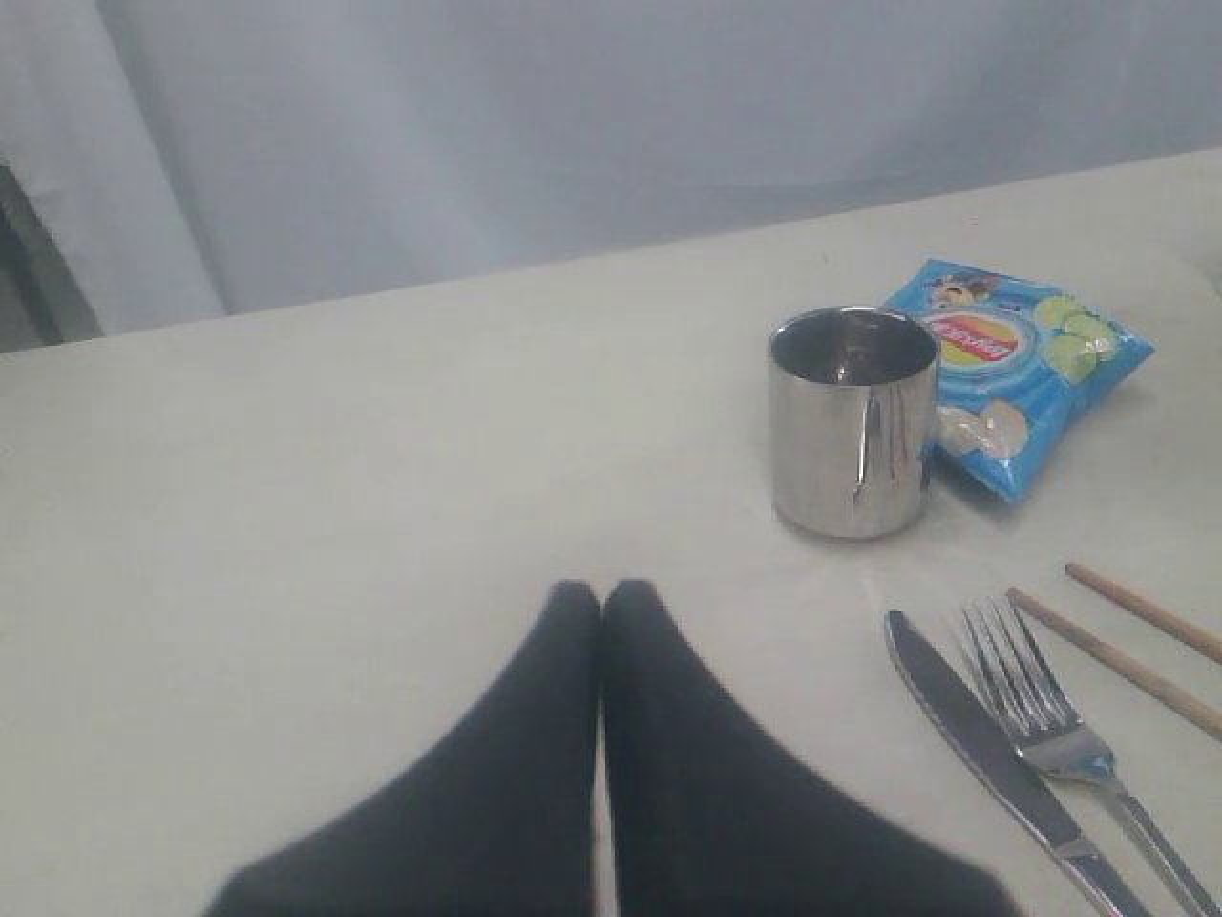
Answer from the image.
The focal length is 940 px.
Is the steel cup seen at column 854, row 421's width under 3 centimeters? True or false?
false
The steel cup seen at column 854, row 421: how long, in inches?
3.7
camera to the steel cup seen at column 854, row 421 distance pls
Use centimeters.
34.2
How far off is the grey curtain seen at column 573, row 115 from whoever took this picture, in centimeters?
88.7
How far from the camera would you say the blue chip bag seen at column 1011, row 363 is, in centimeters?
40.4
